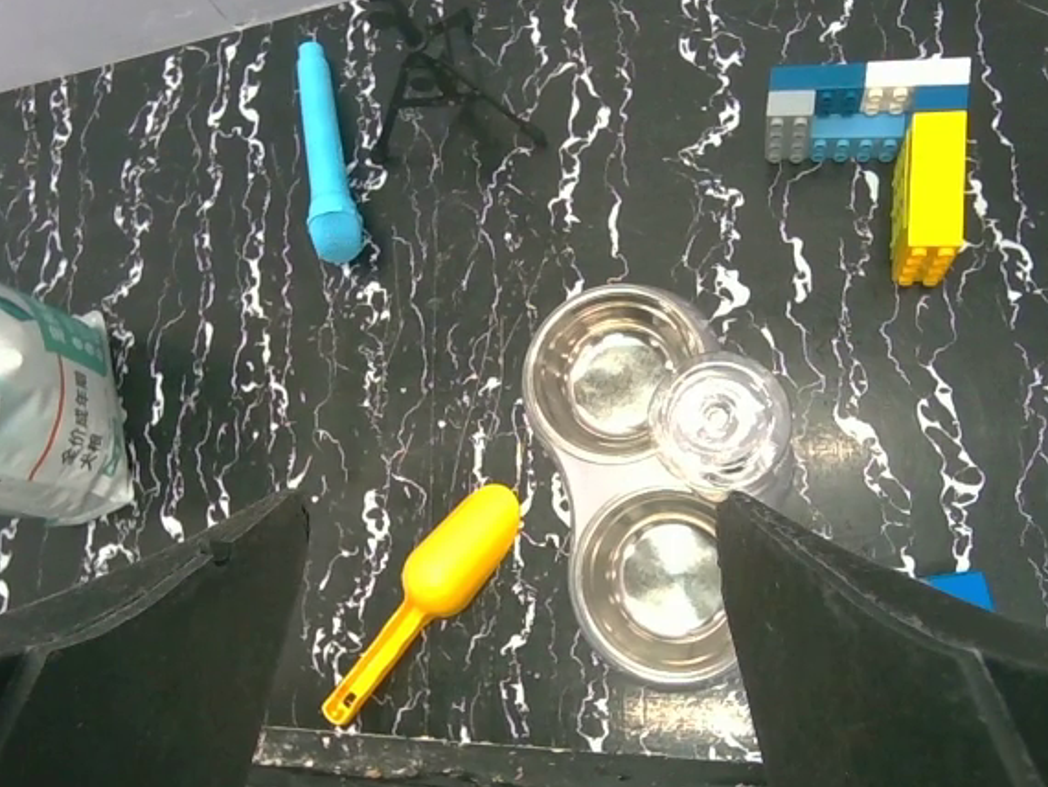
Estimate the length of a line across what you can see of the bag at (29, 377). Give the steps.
True span ≈ 19.2 cm
Edge pixels: (29, 298), (29, 513)
Span in the image = 513 - 298 = 215 px
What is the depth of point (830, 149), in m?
0.545
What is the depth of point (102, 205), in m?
0.790
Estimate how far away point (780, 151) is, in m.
0.559
